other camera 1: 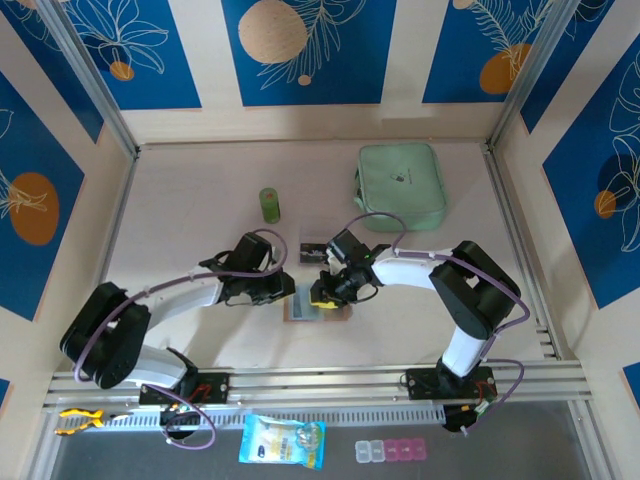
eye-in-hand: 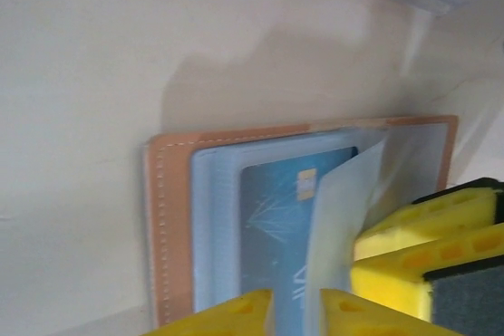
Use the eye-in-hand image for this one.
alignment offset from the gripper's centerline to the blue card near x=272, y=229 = Left by 0.008 meters / up by 0.002 meters.
